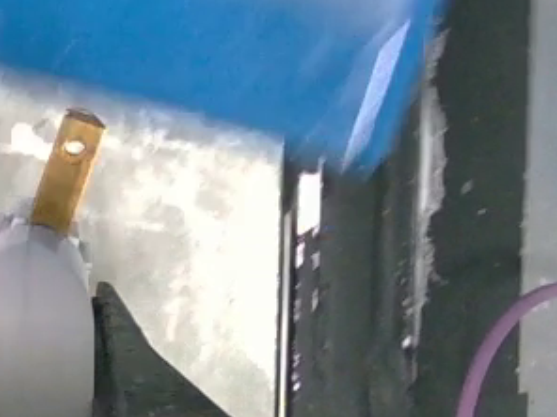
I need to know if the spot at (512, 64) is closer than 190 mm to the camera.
no
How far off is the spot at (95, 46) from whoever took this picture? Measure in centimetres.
8.6 cm
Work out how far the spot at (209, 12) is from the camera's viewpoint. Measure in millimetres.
88 mm
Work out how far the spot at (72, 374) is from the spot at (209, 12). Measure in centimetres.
4.3 cm
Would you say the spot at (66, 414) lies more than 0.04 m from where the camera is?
yes
